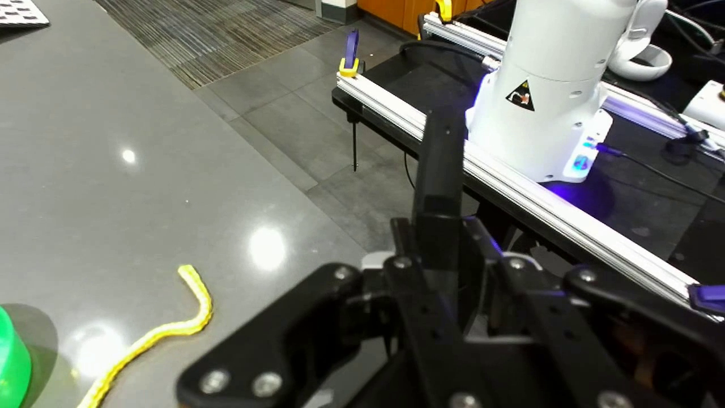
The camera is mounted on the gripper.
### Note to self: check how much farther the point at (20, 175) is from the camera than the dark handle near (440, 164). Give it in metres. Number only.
0.286

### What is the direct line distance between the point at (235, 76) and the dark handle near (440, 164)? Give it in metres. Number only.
2.358

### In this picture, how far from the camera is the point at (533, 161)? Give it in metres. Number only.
0.526

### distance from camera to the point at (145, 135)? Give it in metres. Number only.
0.492

